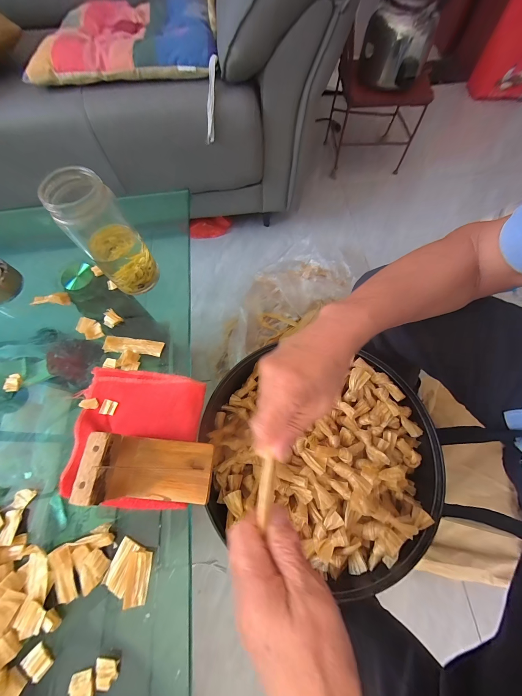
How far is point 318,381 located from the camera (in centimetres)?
21.3

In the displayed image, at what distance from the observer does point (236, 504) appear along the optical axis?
32.4cm

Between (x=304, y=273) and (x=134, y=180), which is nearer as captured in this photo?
(x=134, y=180)

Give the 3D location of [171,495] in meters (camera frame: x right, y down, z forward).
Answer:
(-0.096, 0.158, 0.273)

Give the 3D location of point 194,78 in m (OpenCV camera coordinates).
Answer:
(-0.142, -0.574, 0.542)

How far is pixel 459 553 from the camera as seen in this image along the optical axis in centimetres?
59.6

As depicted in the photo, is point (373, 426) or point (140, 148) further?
point (140, 148)

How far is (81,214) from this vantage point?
10.30 inches

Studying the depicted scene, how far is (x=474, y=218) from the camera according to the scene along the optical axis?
1.44 metres

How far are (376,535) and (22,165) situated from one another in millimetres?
1070

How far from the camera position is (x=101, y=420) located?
31.4 cm

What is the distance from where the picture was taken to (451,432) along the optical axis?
1.448 ft

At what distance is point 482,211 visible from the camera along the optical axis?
142.7 cm

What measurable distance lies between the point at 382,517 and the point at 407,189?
141.6 cm

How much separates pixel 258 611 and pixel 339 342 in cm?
20.1

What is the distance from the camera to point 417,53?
1073 mm

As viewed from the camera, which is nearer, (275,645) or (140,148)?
(275,645)

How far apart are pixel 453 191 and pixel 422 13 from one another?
677 mm

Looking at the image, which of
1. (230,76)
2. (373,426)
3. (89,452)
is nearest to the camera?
(89,452)

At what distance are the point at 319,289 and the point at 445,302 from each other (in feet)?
1.60

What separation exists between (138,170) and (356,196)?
35.16 inches

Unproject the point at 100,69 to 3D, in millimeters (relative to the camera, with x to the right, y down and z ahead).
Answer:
(-337, -585, 534)

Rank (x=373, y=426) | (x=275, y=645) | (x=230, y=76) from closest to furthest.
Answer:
(x=275, y=645), (x=373, y=426), (x=230, y=76)
